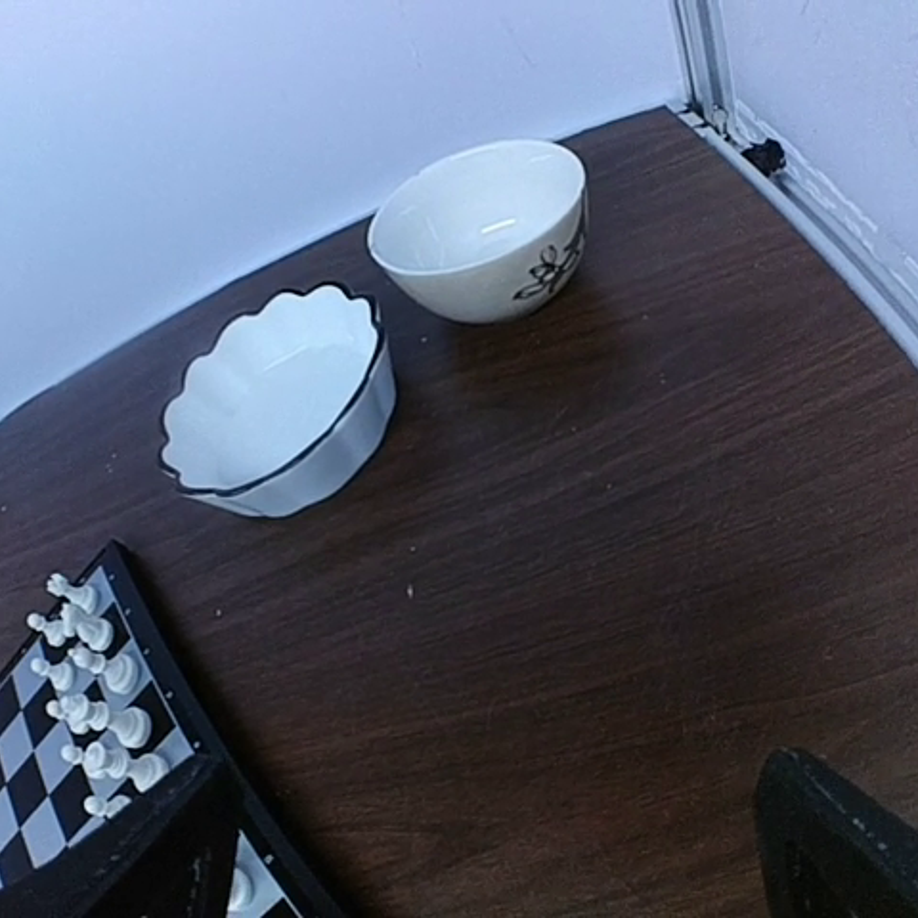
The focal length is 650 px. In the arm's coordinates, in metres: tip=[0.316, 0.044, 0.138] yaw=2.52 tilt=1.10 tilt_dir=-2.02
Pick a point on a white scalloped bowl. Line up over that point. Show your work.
White scalloped bowl: at (276, 419)
Where the gripper would land: (625, 837)
Error right in the picture ≈ -0.168 m
Error up in the picture ≈ 0.221 m
Picture right, in the arm's axes = (cos(yaw), sin(yaw)) = (cos(2.52), sin(2.52)) = (-0.813, 0.582)
Picture up, in the arm's axes = (-sin(yaw), cos(yaw)) = (-0.582, -0.813)
Move = error right × picture right + error up × picture up = -0.168 × (-0.813, 0.582) + 0.221 × (-0.582, -0.813) = (0.008, -0.277) m
Goal = tip + move = (0.316, 0.044) + (0.008, -0.277) = (0.324, -0.233) m
Length of the move = √(0.008² + (-0.277)²) = 0.277 m
Lined up to begin with (within 0.02 m)? 0.277 ≥ 0.02, so no
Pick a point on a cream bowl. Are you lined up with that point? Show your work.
Cream bowl: at (480, 238)
Where the gripper would land: (625, 837)
Error right in the picture ≈ -0.039 m
Error up in the picture ≈ 0.308 m
Picture right, in the arm's axes = (cos(yaw), sin(yaw)) = (cos(2.52), sin(2.52)) = (-0.813, 0.582)
Picture up, in the arm's axes = (-sin(yaw), cos(yaw)) = (-0.582, -0.813)
Move = error right × picture right + error up × picture up = -0.039 × (-0.813, 0.582) + 0.308 × (-0.582, -0.813) = (-0.148, -0.273) m
Goal = tip + move = (0.316, 0.044) + (-0.148, -0.273) = (0.168, -0.229) m
Length of the move = √((-0.148)² + (-0.273)²) = 0.311 m
Lined up (within 0.02 m)? 0.311 ≥ 0.02, so no
